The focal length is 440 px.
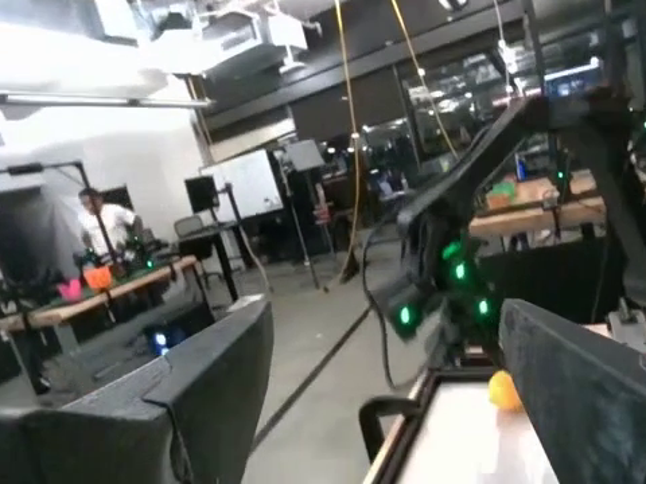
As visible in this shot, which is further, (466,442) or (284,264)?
(284,264)

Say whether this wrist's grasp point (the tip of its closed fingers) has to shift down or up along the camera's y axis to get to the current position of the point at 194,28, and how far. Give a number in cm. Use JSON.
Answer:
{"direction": "up", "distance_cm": 198.1}

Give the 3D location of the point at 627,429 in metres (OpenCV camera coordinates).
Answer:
(0.046, 0.028, 0.062)

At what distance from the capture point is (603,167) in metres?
0.533

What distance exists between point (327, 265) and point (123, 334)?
264.8 cm

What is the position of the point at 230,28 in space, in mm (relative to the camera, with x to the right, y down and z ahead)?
(-931, -2166, 4477)

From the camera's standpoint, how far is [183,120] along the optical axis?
5502 mm

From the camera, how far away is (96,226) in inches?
148.63

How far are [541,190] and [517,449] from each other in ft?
6.352

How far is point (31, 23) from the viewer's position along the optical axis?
346.0cm

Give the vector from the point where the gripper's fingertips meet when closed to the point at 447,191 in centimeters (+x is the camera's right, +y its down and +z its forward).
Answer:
(13.0, -7.9, 39.6)

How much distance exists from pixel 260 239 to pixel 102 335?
2.596 meters

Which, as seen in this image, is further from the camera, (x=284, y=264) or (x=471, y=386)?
(x=284, y=264)

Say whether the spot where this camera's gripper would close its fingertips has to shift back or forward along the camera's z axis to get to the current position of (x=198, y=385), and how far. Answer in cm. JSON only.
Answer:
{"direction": "back", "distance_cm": 4.3}

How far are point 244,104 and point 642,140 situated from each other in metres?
5.424

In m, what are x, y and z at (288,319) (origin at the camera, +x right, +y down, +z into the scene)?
(-0.315, 0.725, 4.095)

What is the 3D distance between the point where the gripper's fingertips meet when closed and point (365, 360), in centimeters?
282.9

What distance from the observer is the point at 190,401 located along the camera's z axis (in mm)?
63

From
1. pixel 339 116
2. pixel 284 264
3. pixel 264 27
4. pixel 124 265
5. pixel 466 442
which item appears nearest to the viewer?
pixel 466 442

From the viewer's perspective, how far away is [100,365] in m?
3.149

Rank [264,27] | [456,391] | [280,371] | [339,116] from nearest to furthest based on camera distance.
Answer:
[456,391]
[280,371]
[264,27]
[339,116]

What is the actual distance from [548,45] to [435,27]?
3.791 ft

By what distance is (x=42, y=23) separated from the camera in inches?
138.45

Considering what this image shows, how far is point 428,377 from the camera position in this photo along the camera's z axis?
0.739 metres

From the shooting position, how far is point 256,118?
18.014ft

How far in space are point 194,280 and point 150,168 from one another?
1835 millimetres

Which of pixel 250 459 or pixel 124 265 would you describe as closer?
pixel 250 459
